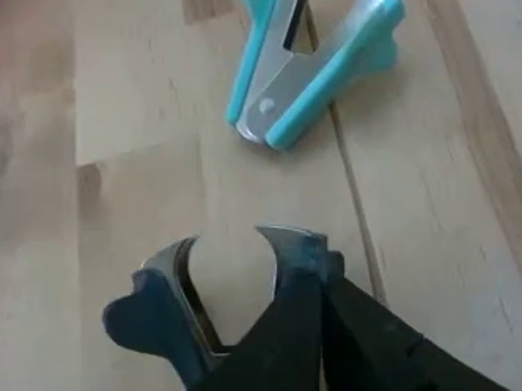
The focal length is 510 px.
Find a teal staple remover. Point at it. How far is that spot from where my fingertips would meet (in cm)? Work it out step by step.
Where the fingertips would meet: at (320, 294), depth ≈ 11.0 cm
Teal staple remover: at (288, 82), depth ≈ 14.1 cm
Ahead = object depth - fingertip depth = 14.1 - 11.0 = 3.1 cm
Right of the fingertips ≈ -0.6 cm
Down from the fingertips ≈ -5.3 cm
Distance = √(ahead² + right² + down²) = √(3.1² + (-0.6)² + (-5.3)²) = 6.2 cm
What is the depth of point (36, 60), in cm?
19.0
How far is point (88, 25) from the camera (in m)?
0.19
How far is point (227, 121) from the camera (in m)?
0.16
